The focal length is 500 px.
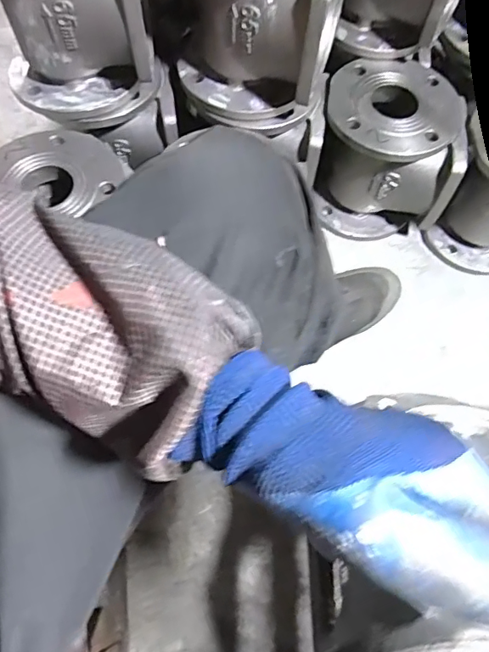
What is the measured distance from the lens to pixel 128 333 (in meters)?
0.204

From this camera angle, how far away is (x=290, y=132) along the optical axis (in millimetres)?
668

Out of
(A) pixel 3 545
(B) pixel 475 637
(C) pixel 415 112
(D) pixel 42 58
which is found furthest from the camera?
(C) pixel 415 112

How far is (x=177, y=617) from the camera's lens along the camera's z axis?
59.6cm

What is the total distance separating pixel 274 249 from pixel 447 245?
0.586 metres

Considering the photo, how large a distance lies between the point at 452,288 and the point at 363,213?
17.9 centimetres

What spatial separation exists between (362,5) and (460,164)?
252 millimetres

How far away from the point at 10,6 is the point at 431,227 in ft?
2.062

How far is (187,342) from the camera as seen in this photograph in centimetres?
19.1

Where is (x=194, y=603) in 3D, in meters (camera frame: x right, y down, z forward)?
(-0.059, 0.331, 0.600)

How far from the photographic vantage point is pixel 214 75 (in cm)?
63.8

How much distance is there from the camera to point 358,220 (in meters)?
0.804

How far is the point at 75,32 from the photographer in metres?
0.554

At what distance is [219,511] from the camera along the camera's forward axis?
24.98 inches

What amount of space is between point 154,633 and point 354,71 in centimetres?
75.6

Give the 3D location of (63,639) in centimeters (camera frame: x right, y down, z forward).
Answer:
(-11.1, 19.1, 30.6)

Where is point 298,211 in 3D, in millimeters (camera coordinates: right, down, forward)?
(32, -68, 301)

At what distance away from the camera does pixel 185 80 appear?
65.7 cm

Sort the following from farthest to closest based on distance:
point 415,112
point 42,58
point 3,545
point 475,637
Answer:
point 415,112
point 42,58
point 3,545
point 475,637

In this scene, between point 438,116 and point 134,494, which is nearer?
point 134,494

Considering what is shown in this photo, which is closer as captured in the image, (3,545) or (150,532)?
(3,545)

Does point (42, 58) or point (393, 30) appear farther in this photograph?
point (393, 30)

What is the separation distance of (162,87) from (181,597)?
0.655m
